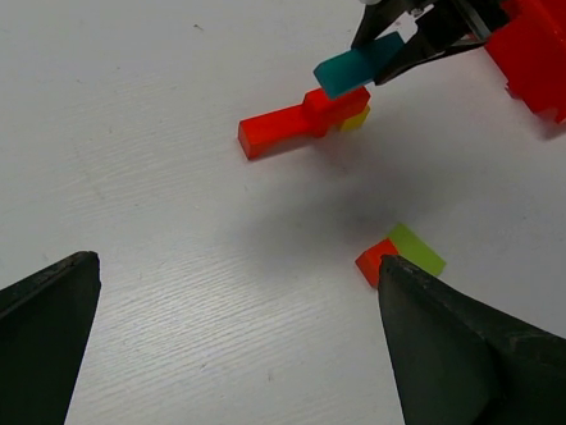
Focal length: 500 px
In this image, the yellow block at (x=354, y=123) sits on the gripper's right.
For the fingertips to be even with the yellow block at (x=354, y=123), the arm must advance 26.1 centimetres.
